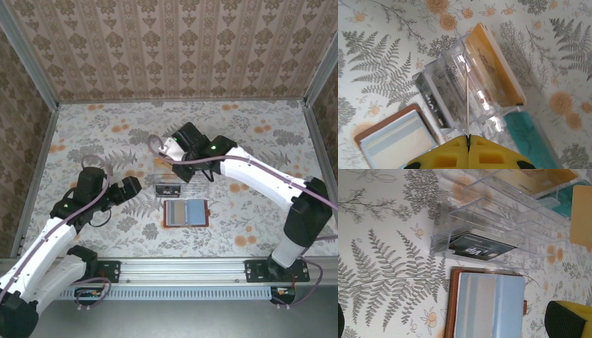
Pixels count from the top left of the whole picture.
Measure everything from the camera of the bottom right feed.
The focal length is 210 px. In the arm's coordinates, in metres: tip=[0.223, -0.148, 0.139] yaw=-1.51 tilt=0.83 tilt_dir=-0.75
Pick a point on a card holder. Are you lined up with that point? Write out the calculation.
Card holder: at (488, 315)
Where the gripper would land if it went straight down: (357, 282)
Gap right in the image ≈ 0.172 m
Gap up in the image ≈ -0.061 m
Image right, in the arm's axes = (cos(yaw), sin(yaw)) = (cos(-1.51), sin(-1.51)) = (0.061, -0.998)
Image up, in the arm's axes = (-sin(yaw), cos(yaw)) = (0.998, 0.061)
Move = gap right × image right + gap up × image up = 0.172 × (0.061, -0.998) + (-0.061) × (0.998, 0.061) = (-0.050, -0.175) m
New position = tip + move = (0.223, -0.148) + (-0.050, -0.175) = (0.173, -0.323) m
Distance to move = √((-0.050)² + (-0.175)²) = 0.182 m
Lined up (within 0.02 m)? 0.182 ≥ 0.02, so no
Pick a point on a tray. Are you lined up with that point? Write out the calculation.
Tray: at (497, 208)
Where the gripper would land if it went straight down: (357, 282)
Gap right in the image ≈ 0.206 m
Gap up in the image ≈ 0.094 m
Image right, in the arm's axes = (cos(yaw), sin(yaw)) = (cos(-1.51), sin(-1.51)) = (0.061, -0.998)
Image up, in the arm's axes = (-sin(yaw), cos(yaw)) = (0.998, 0.061)
Move = gap right × image right + gap up × image up = 0.206 × (0.061, -0.998) + 0.094 × (0.998, 0.061) = (0.106, -0.200) m
New position = tip + move = (0.223, -0.148) + (0.106, -0.200) = (0.329, -0.348) m
Distance to move = √(0.106² + (-0.200)²) = 0.226 m
Lined up (within 0.02 m)? 0.226 ≥ 0.02, so no
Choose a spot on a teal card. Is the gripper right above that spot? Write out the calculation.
Teal card: at (558, 198)
Where the gripper would land if it went straight down: (357, 282)
Gap right in the image ≈ 0.210 m
Gap up in the image ≈ 0.091 m
Image right, in the arm's axes = (cos(yaw), sin(yaw)) = (cos(-1.51), sin(-1.51)) = (0.061, -0.998)
Image up, in the arm's axes = (-sin(yaw), cos(yaw)) = (0.998, 0.061)
Move = gap right × image right + gap up × image up = 0.210 × (0.061, -0.998) + 0.091 × (0.998, 0.061) = (0.104, -0.204) m
New position = tip + move = (0.223, -0.148) + (0.104, -0.204) = (0.327, -0.352) m
Distance to move = √(0.104² + (-0.204)²) = 0.229 m
Lined up (within 0.02 m)? 0.229 ≥ 0.02, so no
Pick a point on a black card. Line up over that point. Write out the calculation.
Black card: at (481, 248)
Where the gripper would land if it went straight down: (357, 282)
Gap right in the image ≈ 0.131 m
Gap up in the image ≈ 0.031 m
Image right, in the arm's axes = (cos(yaw), sin(yaw)) = (cos(-1.51), sin(-1.51)) = (0.061, -0.998)
Image up, in the arm's axes = (-sin(yaw), cos(yaw)) = (0.998, 0.061)
Move = gap right × image right + gap up × image up = 0.131 × (0.061, -0.998) + 0.031 × (0.998, 0.061) = (0.039, -0.129) m
New position = tip + move = (0.223, -0.148) + (0.039, -0.129) = (0.262, -0.277) m
Distance to move = √(0.039² + (-0.129)²) = 0.135 m
Lined up before the move (within 0.02 m)? 0.135 ≥ 0.02, so no
